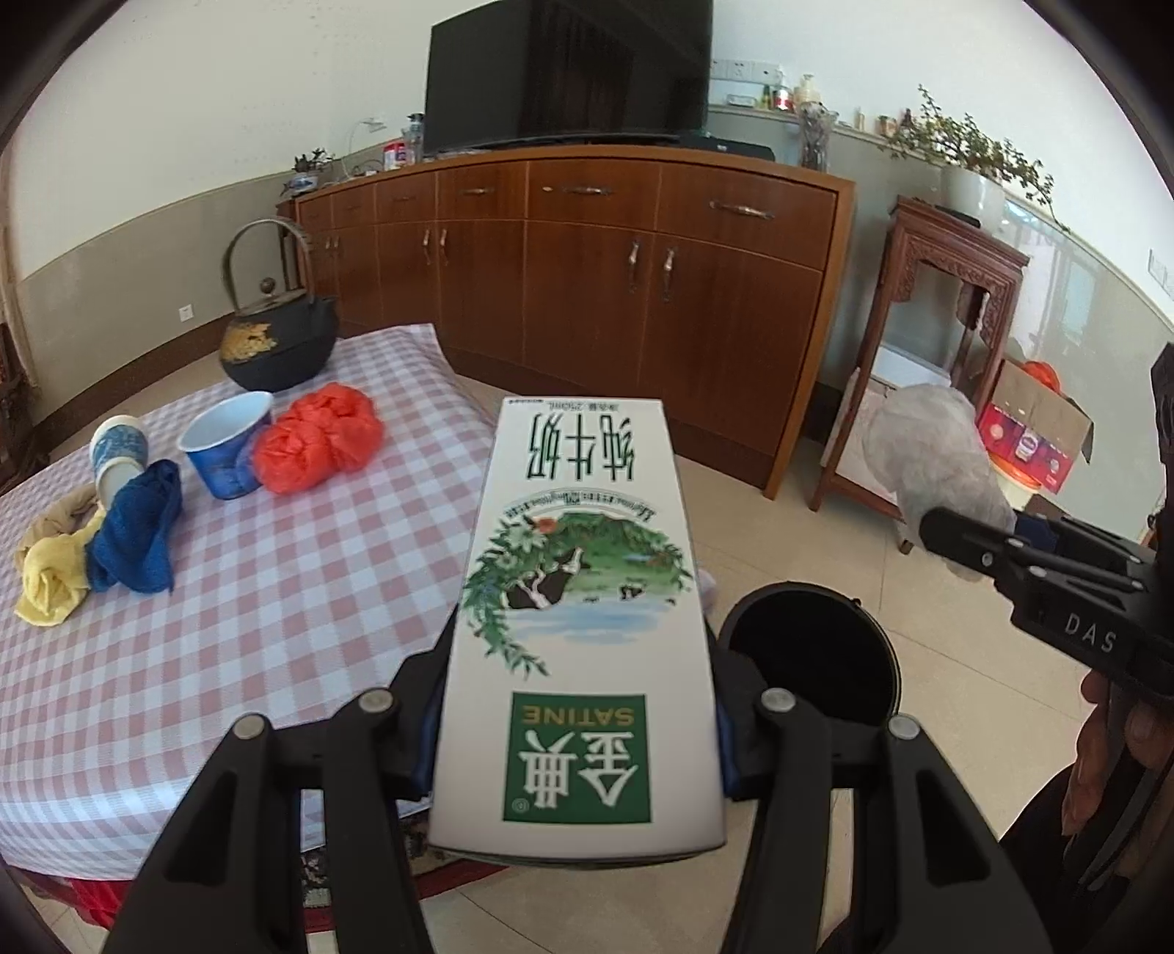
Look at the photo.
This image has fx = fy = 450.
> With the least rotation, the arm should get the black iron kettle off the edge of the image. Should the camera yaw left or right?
right
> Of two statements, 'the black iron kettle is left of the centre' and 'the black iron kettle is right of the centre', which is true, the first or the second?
the first
